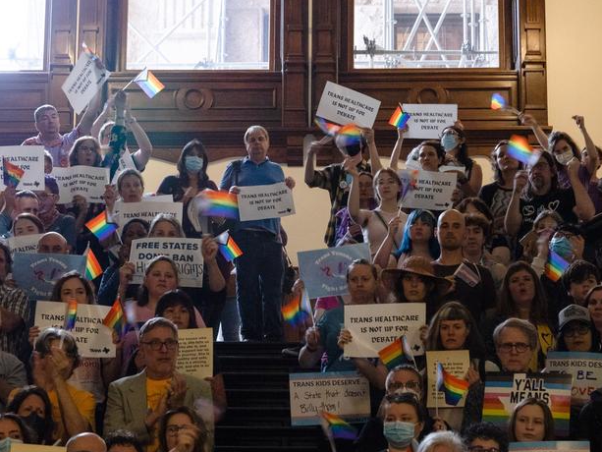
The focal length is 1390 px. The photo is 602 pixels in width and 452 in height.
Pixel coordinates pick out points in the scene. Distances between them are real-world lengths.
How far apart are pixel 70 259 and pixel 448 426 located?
255 cm

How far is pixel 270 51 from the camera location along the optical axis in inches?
527

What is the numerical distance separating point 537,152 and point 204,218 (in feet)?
7.22

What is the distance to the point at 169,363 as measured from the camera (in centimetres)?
657

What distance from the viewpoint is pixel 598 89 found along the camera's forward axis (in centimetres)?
1312

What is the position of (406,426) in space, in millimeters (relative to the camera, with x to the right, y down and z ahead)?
(457, 873, 6040)

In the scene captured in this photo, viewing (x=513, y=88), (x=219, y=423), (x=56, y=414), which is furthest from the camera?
(x=513, y=88)

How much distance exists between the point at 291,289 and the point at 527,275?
8.77 ft

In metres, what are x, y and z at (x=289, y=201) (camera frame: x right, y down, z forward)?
(-0.08, -0.15, 8.90)

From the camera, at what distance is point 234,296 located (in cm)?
919

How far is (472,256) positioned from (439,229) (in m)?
0.45

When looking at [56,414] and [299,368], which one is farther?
[299,368]

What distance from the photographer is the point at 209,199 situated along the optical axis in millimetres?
8935

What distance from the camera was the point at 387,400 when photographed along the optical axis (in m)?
6.22

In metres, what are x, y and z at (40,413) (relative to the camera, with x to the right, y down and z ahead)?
(-1.15, 0.83, 6.11)

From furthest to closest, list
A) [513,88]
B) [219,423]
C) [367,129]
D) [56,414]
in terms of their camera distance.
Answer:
[513,88]
[367,129]
[219,423]
[56,414]

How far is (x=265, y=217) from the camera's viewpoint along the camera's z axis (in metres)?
8.94

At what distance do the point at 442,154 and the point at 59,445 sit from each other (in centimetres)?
423

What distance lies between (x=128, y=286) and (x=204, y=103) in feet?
17.8

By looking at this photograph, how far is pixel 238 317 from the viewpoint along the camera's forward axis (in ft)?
30.7

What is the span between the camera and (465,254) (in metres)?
8.04

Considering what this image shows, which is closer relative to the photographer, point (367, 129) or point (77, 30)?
point (367, 129)

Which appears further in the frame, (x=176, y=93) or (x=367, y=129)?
(x=176, y=93)
